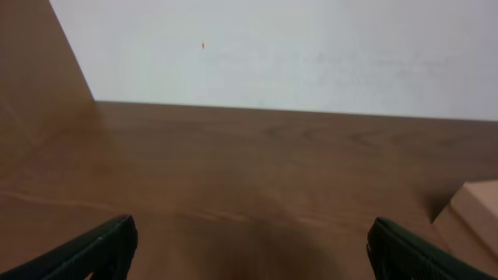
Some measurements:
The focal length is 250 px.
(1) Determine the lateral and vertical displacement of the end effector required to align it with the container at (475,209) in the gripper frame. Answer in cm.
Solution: Right by 29.9 cm; down by 15.7 cm
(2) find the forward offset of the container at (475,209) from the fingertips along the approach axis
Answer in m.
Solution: About 0.188 m
